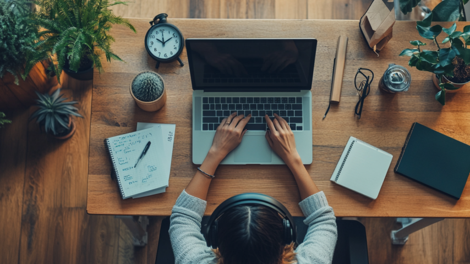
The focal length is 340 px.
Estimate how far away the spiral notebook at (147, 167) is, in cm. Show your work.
Edges: (150, 123), (150, 195)
Actual size ≈ 24.0 cm
Apparent size = 195 − 123 = 72 px
Depth = focal length × actual size / apparent size = 340 × 24.0 / 72 = 113.3 cm
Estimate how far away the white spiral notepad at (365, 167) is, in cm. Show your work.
Edges: (340, 158), (385, 178)
Actual size ≈ 16.6 cm
Apparent size = √((385 − 340)² + (178 − 158)²) = 49 px
Depth = focal length × actual size / apparent size = 340 × 16.6 / 49 = 115.2 cm
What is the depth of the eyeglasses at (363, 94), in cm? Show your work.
Edges: (367, 68), (354, 114)
Actual size ≈ 16.8 cm
Apparent size = √((367 − 354)² + (114 − 68)²) = 48 px
Depth = focal length × actual size / apparent size = 340 × 16.8 / 48 = 119.0 cm
